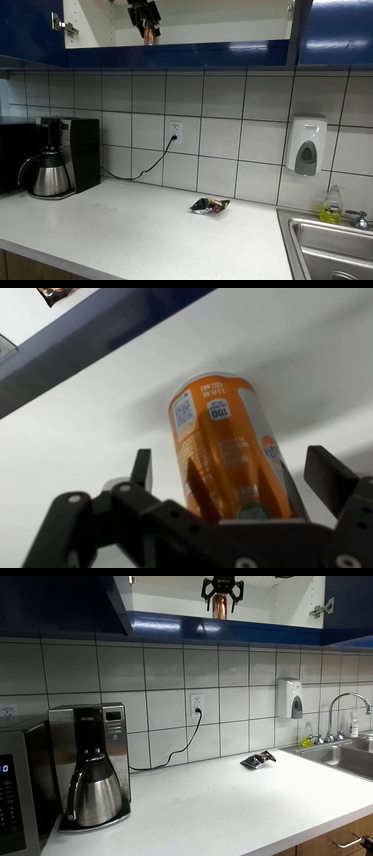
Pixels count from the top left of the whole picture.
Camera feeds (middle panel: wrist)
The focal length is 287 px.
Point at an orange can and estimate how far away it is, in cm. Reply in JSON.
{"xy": [231, 445], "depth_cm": 14.1}
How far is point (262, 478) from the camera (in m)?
0.13
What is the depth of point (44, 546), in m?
0.09
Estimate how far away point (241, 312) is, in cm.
14.3
